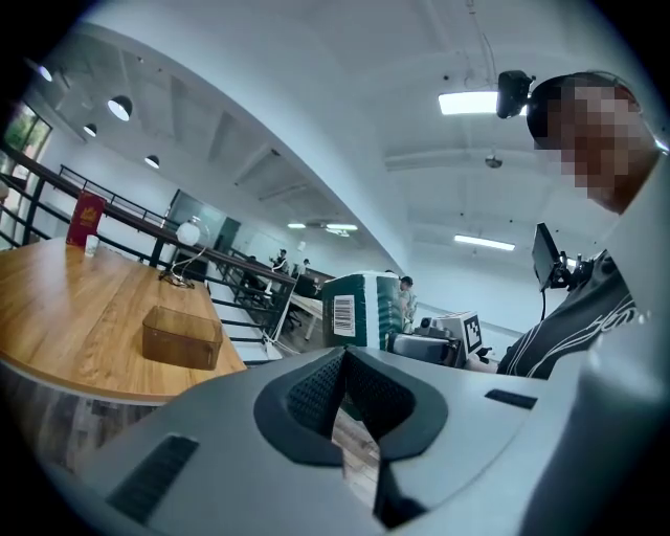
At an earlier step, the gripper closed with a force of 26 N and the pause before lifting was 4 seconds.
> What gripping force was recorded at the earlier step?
The recorded gripping force was 26 N.
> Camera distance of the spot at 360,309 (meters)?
0.16 meters
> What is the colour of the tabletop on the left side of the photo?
Light wood brown
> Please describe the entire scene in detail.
The photo shows a bright indoor workspace with white walls, a high ceiling and several lights, seen through a wide-angle lens above a gripper. On the left, a wooden table beside a black railing holds a translucent brown container, a red upright item and a small lamp-like object. On the right stands a person wearing a head-mounted device and a dark top, while other people are visible in the background.
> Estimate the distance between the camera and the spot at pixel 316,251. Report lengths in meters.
6.29 meters
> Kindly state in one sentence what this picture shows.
The picture shows a wide-angle view from a gripper in an open indoor workspace, with a table on one side and a person wearing equipment on the other.
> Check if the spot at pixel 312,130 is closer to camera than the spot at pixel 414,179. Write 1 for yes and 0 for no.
1
